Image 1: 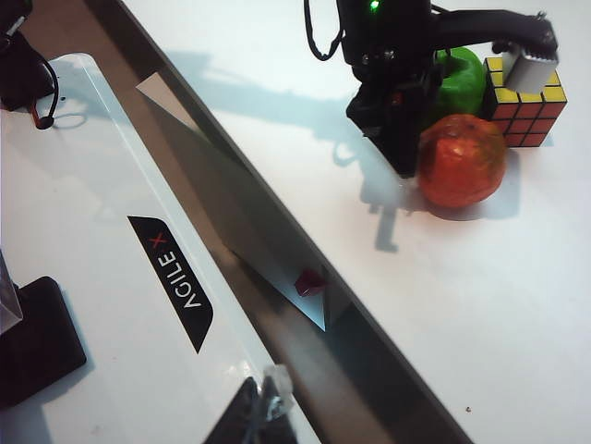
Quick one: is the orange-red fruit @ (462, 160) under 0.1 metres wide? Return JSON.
{"result": true}
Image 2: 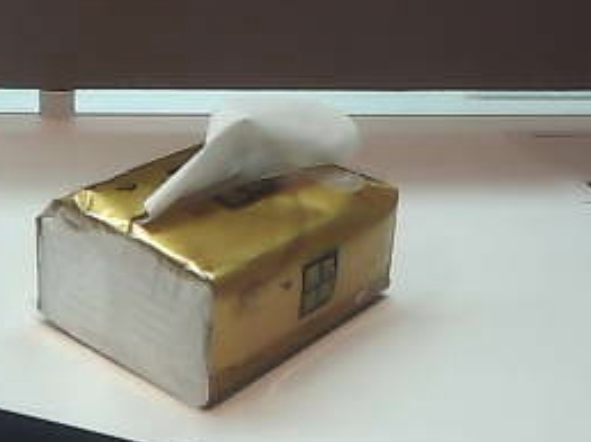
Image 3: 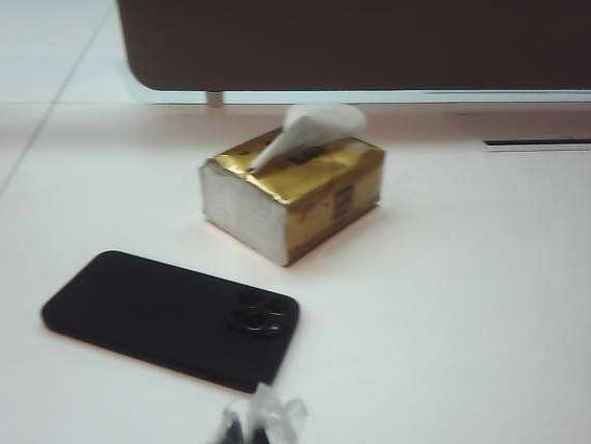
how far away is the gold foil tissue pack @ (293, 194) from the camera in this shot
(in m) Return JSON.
{"result_m": 0.352}
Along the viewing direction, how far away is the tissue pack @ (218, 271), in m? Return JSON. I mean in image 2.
{"result_m": 0.389}
